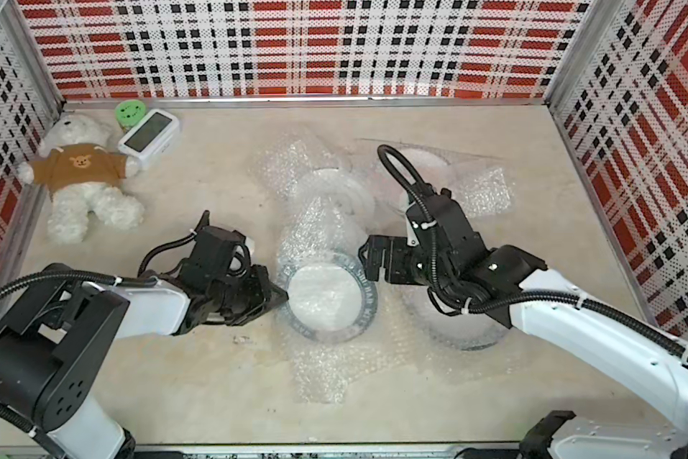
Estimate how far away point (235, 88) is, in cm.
127.9
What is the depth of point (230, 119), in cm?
120.8
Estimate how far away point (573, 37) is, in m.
1.141
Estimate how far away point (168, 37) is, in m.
1.154
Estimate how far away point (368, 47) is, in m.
1.192
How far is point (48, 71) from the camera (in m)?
1.193
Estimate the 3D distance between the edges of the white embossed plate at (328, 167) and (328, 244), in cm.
18.0
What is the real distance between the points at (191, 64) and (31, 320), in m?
0.817
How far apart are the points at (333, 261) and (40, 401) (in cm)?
58.4
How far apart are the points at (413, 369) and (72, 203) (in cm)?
66.4
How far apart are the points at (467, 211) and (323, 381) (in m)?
0.415
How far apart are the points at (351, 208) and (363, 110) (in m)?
0.308
